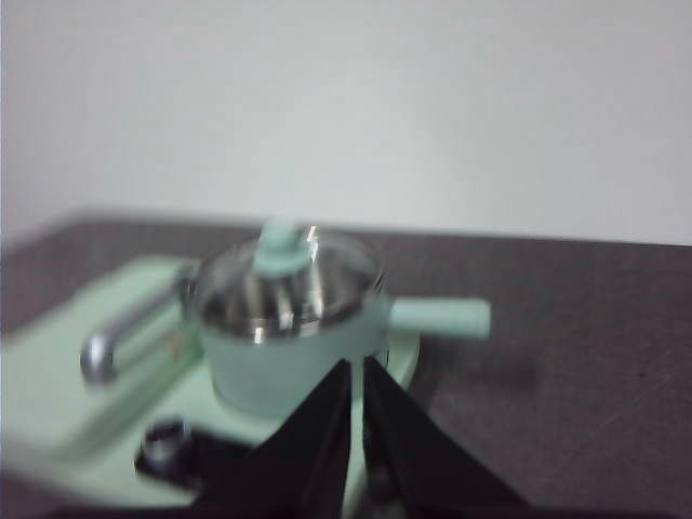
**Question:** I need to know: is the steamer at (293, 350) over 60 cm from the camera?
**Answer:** No.

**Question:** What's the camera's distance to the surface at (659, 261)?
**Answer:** Roughly 64.8 cm from the viewpoint.

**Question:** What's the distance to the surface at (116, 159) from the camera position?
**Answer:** The depth is 97.6 cm.

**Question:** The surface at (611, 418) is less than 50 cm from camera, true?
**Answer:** Yes.

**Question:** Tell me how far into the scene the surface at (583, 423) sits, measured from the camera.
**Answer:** About 42.0 cm.

